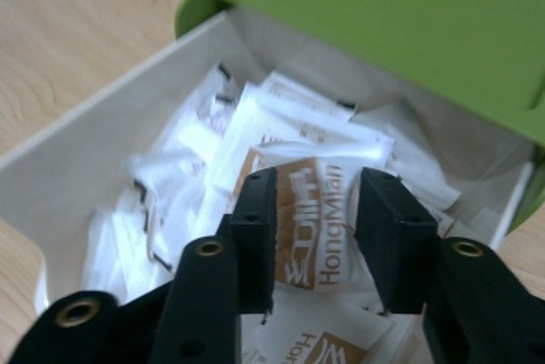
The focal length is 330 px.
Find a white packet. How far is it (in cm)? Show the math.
Pixel: (318, 329)
Edges: (261, 324), (388, 324)
Size in the image = 388 - 261 = 127 px
Physical size ≈ 4.3 cm
Depth = focal length × physical size / size in the image = 330 × 4.3 / 127 = 11.2 cm
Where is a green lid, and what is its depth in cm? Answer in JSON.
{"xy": [501, 55], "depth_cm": 11.6}
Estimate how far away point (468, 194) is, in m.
0.138
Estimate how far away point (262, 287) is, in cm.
7.6
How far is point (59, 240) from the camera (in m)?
0.135
